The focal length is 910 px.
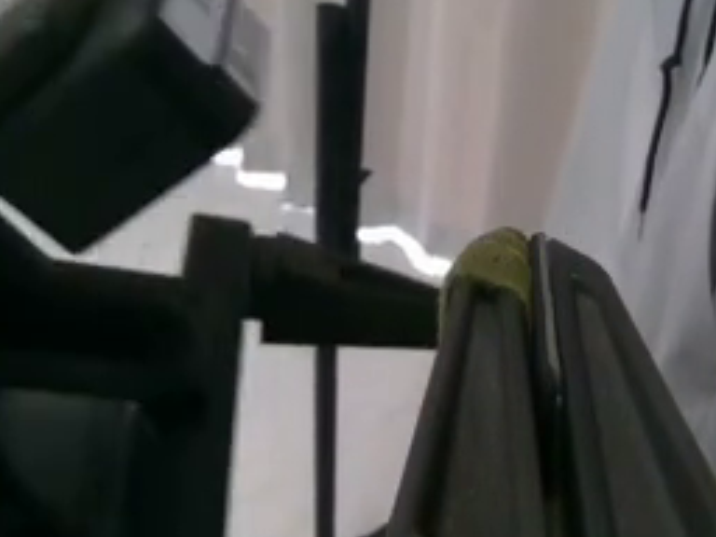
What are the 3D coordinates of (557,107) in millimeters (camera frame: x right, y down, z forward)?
(307, -249, 1384)

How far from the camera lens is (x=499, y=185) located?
1.481 meters

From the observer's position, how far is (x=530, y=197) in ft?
4.817

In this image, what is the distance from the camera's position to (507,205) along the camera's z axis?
4.892 ft

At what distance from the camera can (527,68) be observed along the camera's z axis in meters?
1.376

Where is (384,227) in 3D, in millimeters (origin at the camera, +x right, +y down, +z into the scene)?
(51, -79, 1755)

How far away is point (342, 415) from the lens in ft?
4.450

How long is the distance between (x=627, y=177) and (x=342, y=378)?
0.853 m

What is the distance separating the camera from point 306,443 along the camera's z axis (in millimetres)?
1306

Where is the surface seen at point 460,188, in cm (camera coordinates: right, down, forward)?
(17.8, -14.0, 158.3)

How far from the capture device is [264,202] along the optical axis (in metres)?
1.869

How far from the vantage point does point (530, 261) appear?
152 mm

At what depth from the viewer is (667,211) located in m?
0.461
